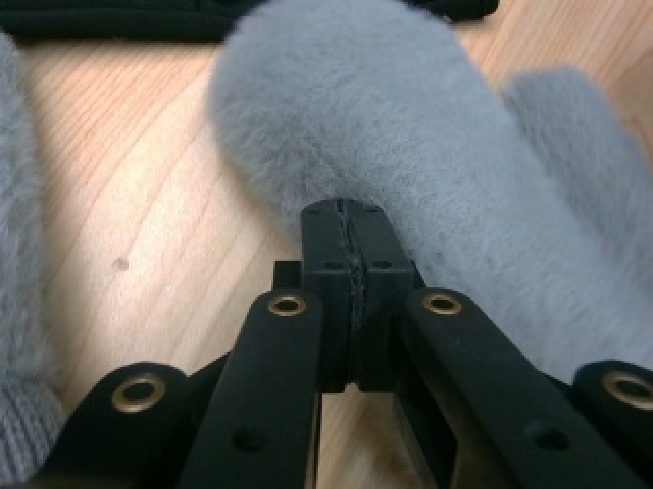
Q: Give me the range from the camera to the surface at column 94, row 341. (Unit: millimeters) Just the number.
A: 115
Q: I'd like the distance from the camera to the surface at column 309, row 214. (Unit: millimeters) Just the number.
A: 103
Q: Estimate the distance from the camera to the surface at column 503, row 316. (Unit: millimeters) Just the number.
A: 103
